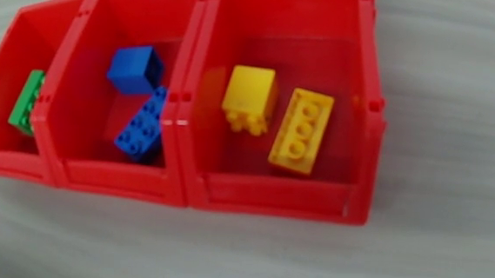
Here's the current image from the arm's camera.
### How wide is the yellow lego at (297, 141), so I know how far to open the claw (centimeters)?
Just about 3.2 cm.

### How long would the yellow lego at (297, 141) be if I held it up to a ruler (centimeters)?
around 6.3 cm

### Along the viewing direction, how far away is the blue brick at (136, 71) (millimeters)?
I'd estimate 297 mm.

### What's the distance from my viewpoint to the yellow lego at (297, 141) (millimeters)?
That's 265 mm.

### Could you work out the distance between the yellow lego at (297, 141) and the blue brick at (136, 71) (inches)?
Roughly 5.9 in.

